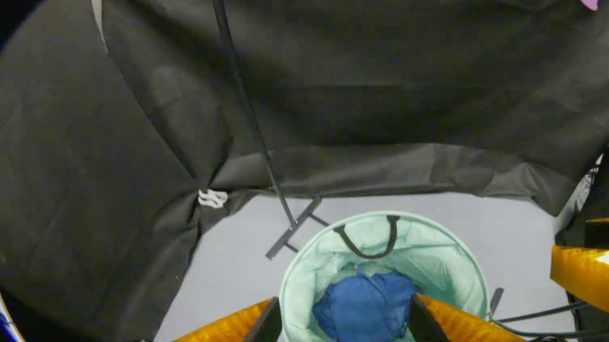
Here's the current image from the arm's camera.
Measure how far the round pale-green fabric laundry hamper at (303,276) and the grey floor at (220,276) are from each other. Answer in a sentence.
The real-world distance between the round pale-green fabric laundry hamper at (303,276) and the grey floor at (220,276) is approximately 61.5 cm.

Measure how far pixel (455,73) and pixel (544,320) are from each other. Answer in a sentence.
The real-world distance between pixel (455,73) and pixel (544,320) is approximately 94.4 cm.

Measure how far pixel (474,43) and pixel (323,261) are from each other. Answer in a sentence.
The real-world distance between pixel (474,43) and pixel (323,261) is approximately 61.8 cm.

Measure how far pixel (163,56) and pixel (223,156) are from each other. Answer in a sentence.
The real-world distance between pixel (163,56) and pixel (223,156) is approximately 44.9 cm.

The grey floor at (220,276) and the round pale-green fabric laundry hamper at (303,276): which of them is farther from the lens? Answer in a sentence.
Of the two, the grey floor at (220,276) and the round pale-green fabric laundry hamper at (303,276), the farther is the grey floor.

